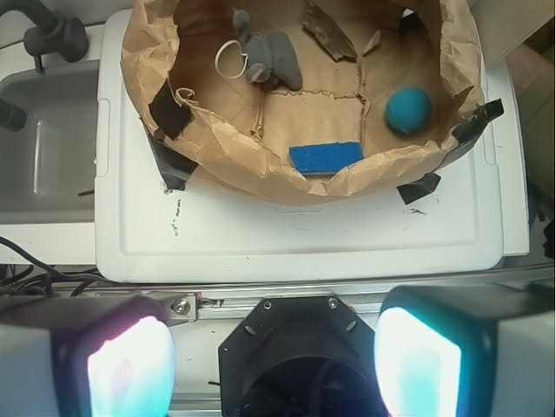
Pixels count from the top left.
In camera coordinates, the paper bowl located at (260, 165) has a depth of 0.162 m.
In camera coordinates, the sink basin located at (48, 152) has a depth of 0.349 m.
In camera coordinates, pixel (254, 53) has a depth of 0.251 m.
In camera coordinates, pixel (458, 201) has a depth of 0.281 m.
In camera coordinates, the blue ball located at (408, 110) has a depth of 0.261 m.
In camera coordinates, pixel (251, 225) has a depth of 0.283 m.
